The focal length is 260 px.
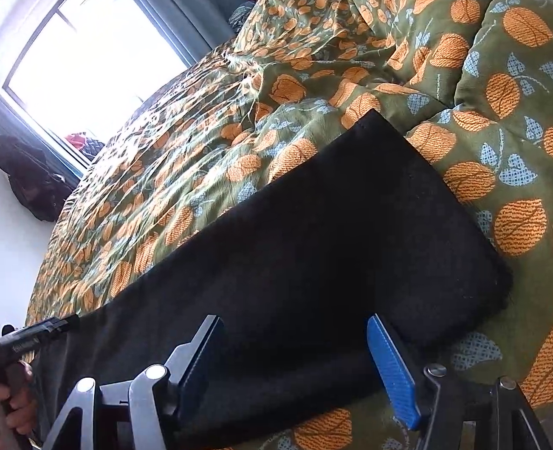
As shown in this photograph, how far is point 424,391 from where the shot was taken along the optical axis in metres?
0.056

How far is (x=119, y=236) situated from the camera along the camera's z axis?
404 mm

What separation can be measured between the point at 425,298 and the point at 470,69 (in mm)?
165

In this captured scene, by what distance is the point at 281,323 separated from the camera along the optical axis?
0.415ft

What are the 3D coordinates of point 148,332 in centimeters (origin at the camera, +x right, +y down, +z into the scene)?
(-10.7, 8.5, 18.2)

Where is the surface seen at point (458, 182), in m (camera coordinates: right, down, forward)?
(0.099, -0.026, 0.115)

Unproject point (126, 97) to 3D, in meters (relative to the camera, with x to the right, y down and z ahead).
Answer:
(-1.524, -1.313, 2.075)

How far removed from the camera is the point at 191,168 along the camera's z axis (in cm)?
36.7

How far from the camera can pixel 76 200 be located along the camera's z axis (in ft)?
3.442

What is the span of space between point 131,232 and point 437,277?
1.351ft

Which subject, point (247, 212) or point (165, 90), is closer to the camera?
point (247, 212)

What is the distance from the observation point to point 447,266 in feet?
0.309

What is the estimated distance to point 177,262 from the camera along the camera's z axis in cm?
19.7

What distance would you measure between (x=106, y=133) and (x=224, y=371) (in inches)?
123.10

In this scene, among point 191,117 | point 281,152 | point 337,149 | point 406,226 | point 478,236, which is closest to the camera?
point 478,236

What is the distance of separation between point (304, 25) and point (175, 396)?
29.42 inches

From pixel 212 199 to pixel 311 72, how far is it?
0.652 feet

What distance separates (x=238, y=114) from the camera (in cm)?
39.6

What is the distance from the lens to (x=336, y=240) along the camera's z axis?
133 mm

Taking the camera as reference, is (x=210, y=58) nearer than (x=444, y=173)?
No

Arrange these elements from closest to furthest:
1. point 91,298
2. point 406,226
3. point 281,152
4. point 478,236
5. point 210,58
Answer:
1. point 478,236
2. point 406,226
3. point 281,152
4. point 91,298
5. point 210,58

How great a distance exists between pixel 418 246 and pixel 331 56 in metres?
0.340

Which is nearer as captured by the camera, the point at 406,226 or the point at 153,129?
the point at 406,226
